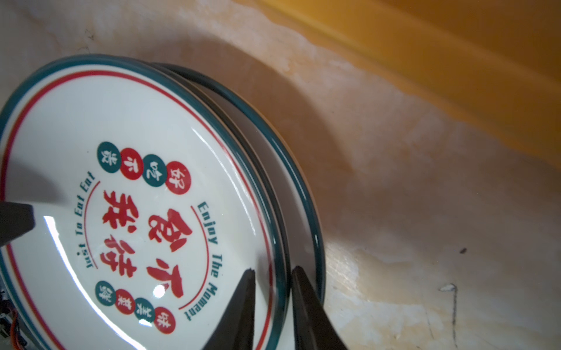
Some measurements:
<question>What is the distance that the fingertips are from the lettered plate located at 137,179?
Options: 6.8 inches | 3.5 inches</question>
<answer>3.5 inches</answer>
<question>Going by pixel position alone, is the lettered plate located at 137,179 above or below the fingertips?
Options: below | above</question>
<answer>above</answer>
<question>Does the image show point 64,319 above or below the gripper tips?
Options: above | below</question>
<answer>below</answer>
